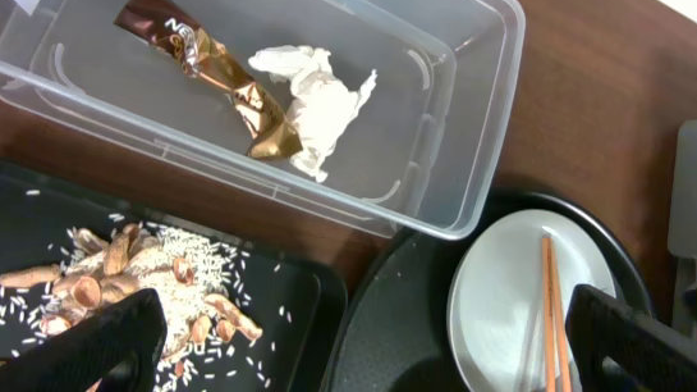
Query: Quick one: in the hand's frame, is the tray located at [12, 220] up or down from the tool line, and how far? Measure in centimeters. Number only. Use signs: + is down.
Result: 7.9
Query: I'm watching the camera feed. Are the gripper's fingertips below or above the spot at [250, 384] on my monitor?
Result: Above.
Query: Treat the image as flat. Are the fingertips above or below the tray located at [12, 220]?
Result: Below.
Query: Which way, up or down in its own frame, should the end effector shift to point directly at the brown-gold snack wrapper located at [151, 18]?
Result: up
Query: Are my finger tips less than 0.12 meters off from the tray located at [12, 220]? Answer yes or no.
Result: No.
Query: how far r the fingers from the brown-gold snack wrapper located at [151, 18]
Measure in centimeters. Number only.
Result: 26.4
